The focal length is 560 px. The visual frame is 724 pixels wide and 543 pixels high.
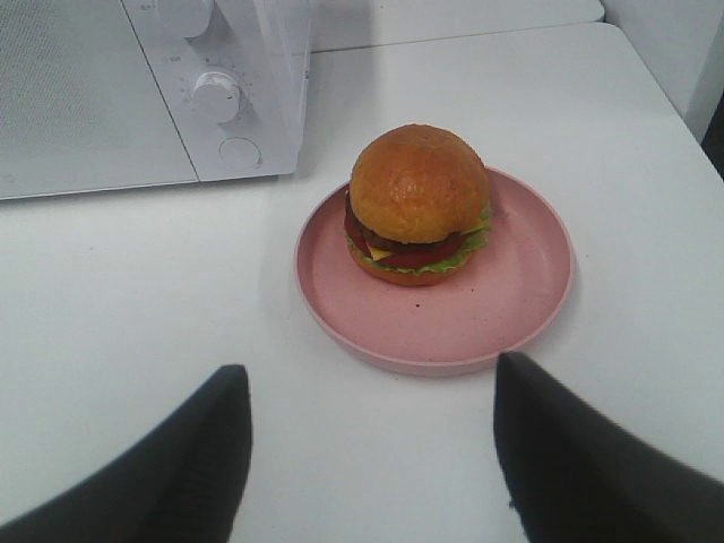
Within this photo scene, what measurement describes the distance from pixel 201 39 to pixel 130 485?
0.404m

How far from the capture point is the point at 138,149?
0.498 metres

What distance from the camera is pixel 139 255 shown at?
19.57 inches

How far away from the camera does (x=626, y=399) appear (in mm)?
365

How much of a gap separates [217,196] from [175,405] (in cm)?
21.3

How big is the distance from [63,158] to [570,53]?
532 millimetres

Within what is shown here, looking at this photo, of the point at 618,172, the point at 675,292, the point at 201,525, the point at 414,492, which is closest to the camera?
the point at 201,525

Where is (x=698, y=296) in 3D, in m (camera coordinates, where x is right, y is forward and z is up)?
(0.242, 0.411, -0.033)

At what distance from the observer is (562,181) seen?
503 mm

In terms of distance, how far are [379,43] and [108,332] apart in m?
0.457

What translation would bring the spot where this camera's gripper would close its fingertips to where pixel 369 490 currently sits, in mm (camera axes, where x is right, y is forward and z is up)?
(-1, 229, -106)

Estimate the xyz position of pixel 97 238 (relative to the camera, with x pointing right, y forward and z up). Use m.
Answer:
(-0.239, 0.516, 0.011)

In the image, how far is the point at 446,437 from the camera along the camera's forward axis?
1.186 feet

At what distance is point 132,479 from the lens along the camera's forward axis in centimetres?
7.7

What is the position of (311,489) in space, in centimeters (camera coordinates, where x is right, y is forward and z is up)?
(-3.1, 34.9, -14.6)

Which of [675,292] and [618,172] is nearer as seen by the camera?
[675,292]

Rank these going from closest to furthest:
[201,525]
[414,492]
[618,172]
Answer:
[201,525] → [414,492] → [618,172]

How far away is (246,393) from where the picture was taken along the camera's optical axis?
0.114 m

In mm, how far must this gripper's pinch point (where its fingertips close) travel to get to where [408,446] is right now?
260

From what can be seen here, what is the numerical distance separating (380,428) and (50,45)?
36.6 centimetres

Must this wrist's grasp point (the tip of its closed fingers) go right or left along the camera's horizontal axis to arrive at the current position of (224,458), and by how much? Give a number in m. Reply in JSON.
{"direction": "left", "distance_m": 0.029}

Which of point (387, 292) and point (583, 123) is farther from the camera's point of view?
point (583, 123)

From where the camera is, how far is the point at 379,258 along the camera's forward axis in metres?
0.406

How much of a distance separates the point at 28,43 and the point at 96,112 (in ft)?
0.221

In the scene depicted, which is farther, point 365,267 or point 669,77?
point 669,77

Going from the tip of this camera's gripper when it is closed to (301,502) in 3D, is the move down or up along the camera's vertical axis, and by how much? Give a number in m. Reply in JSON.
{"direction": "down", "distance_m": 0.114}

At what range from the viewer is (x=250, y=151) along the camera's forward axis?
0.502 m
